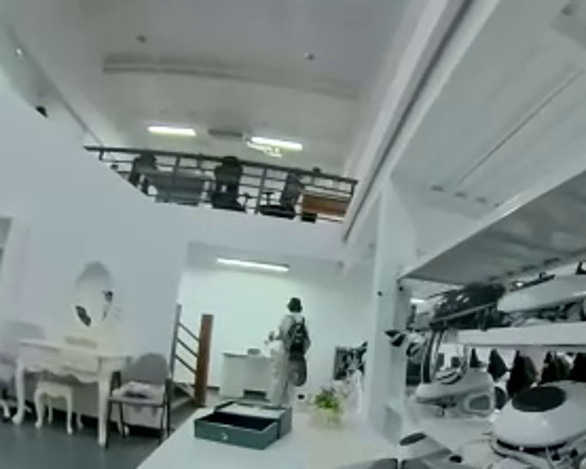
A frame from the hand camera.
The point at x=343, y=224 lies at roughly 464.6 cm from the camera.
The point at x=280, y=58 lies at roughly 618.6 cm from the camera.
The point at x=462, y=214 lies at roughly 285.1 cm from the camera.
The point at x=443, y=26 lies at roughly 143.6 cm from the camera.
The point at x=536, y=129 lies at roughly 178.2 cm from the camera.
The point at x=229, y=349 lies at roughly 564.6 cm from the camera.
